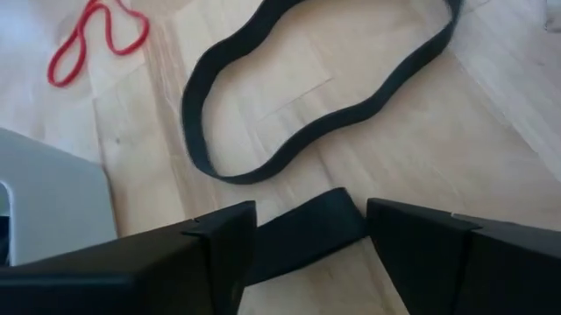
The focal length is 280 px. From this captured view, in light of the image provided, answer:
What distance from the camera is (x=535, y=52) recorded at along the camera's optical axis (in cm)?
10.0

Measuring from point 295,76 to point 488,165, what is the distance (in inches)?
3.35

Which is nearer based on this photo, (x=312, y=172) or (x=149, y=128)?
(x=312, y=172)

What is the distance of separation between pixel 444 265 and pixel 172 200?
121mm

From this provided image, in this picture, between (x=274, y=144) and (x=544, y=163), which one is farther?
(x=274, y=144)

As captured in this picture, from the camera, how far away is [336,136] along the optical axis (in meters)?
0.12

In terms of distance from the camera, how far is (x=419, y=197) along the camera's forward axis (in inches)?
4.04

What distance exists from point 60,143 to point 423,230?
0.22 metres

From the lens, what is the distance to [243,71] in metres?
0.14

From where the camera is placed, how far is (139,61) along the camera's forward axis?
17.7cm

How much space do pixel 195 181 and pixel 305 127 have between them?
0.06 meters

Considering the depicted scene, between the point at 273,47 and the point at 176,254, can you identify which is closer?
the point at 176,254

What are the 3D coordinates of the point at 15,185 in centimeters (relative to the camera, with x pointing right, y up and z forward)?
(-10.4, -1.0, 11.0)

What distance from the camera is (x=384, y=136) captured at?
112 mm

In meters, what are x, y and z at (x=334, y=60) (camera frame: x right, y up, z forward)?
(0.023, 0.045, 0.128)

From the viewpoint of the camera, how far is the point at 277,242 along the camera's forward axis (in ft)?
0.37

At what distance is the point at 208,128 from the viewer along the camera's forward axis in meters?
0.14
